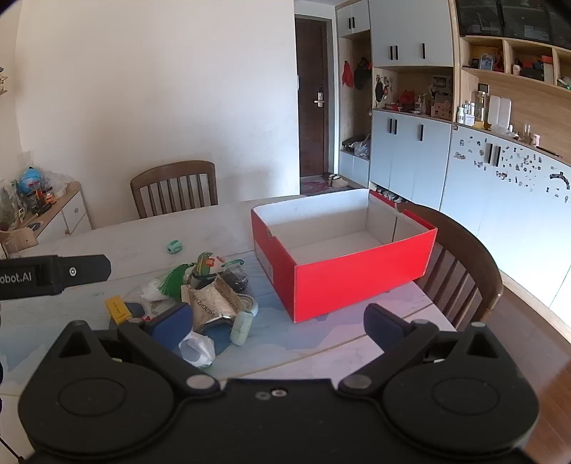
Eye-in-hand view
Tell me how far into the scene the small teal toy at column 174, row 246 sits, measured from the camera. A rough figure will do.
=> 0.57 meters
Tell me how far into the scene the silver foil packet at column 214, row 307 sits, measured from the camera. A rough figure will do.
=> 0.37 meters
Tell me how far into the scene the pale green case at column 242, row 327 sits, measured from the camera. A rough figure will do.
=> 0.35 meters
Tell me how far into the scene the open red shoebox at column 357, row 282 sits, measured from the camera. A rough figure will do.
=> 0.39 meters
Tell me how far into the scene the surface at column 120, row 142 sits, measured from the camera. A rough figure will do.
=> 1.13 meters
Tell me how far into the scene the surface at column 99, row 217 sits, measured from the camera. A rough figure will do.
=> 1.26 meters
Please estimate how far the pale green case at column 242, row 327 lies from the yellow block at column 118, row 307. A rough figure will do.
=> 0.22 meters
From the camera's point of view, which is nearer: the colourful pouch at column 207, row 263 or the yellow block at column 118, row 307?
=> The yellow block
